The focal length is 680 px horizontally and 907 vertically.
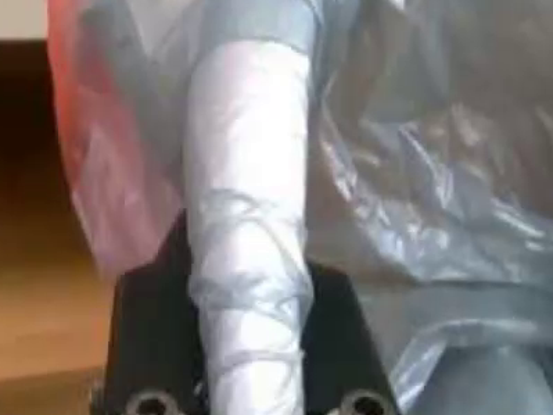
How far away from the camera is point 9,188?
574 millimetres

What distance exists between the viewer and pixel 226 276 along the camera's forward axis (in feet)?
0.363

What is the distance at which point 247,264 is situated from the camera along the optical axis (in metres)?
0.111

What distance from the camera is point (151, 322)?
0.384 feet

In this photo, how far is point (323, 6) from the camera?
13.2cm

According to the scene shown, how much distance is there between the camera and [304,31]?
0.127 meters

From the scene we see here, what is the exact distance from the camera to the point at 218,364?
0.351 feet

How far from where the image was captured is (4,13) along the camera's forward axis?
12.96 inches

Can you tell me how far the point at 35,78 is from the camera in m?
0.675

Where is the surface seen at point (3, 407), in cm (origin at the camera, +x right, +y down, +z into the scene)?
(-20.6, 11.4, 48.3)
